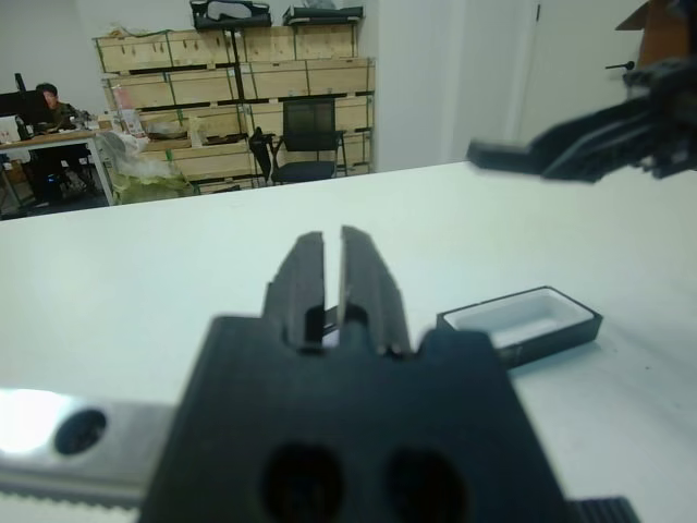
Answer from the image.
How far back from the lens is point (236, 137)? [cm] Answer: It's roughly 270.0 cm from the lens.
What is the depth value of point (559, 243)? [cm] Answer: Point (559, 243) sits about 37.8 cm away.
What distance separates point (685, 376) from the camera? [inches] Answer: It's roughly 7.9 in from the lens.
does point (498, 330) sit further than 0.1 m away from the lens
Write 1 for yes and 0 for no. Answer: 1
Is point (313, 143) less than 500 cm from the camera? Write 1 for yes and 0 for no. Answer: 1
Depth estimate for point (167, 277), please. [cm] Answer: I'd say 38.1 cm.
